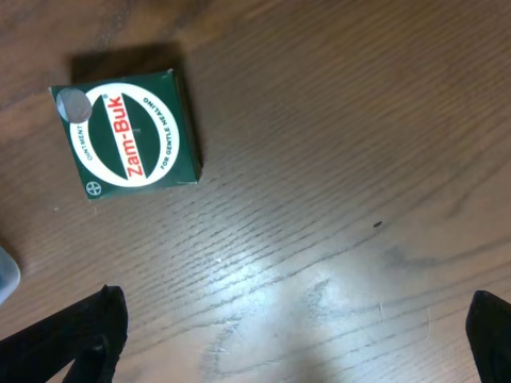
The small box located at (132, 144) — how wide is it in reality (m)? Answer in a sentence.
It's about 0.06 meters across.

Give me the depth of the small box located at (132, 144). Report lengths in m. Tell me briefly.
0.18 meters from the camera.

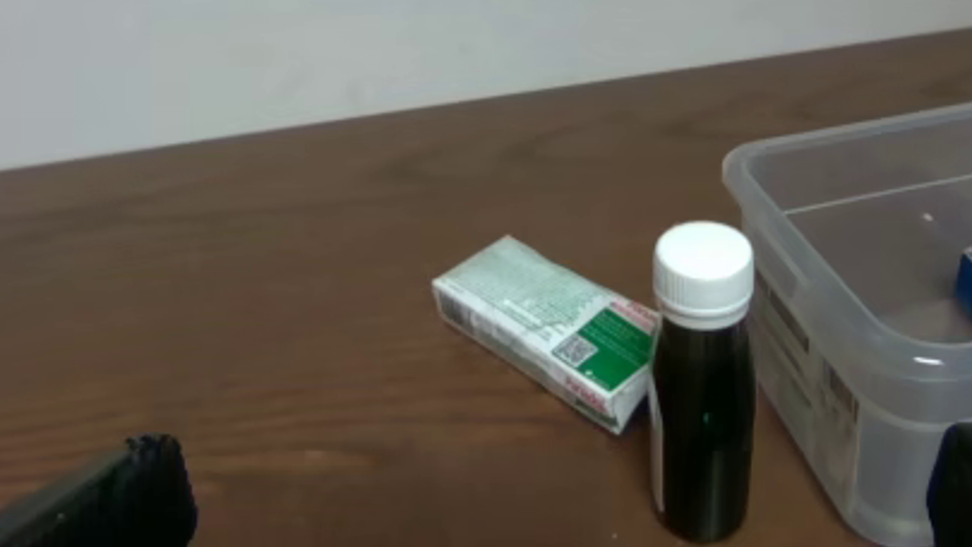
The dark bottle located at (704, 260) — how wide is it in reality (m)? Answer in a sentence.
It's about 0.03 meters across.

Give me the depth of the dark bottle located at (704, 260). Report lengths in m. Tell me briefly.
0.23 meters from the camera.

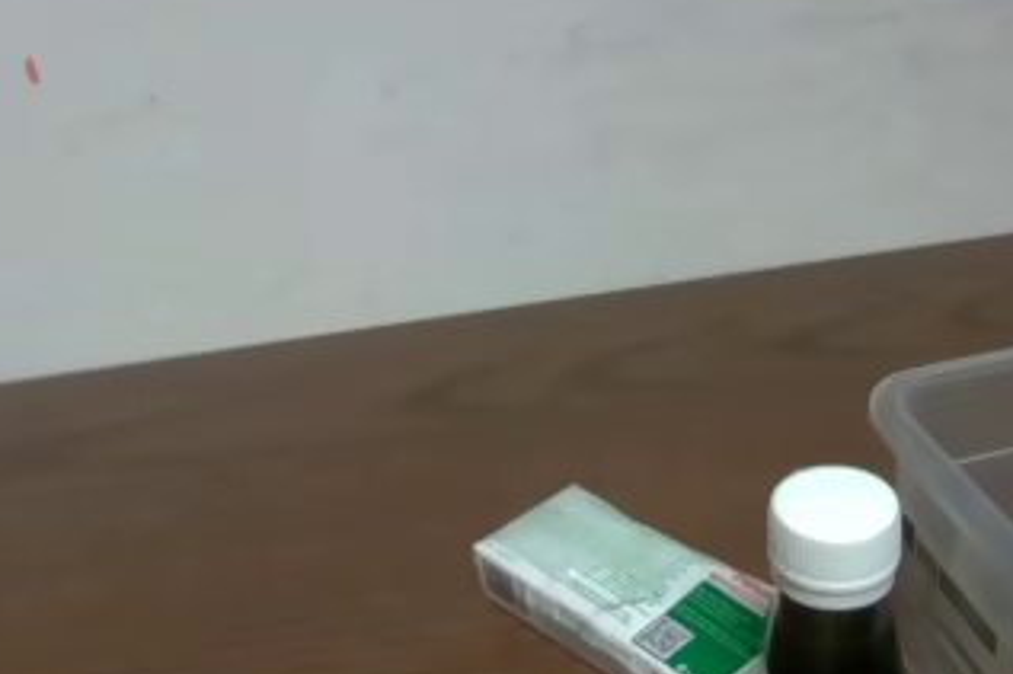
The white plastic cap located at (835, 515) — how wide is it in reality (m)? Answer in a sentence.
It's about 0.03 meters across.

Give me the depth of the white plastic cap located at (835, 515). Report lengths in m. Tell me briefly.
0.23 meters from the camera.

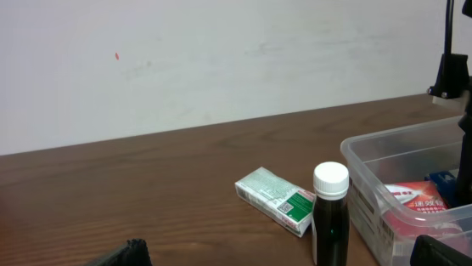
The white cap located at (331, 173) — how wide is it in reality (m)? Answer in a sentence.
It's about 0.03 meters across.

Give me the depth of the bottle located at (331, 222). Report lengths in m. Tell me briefly.
0.24 meters from the camera.

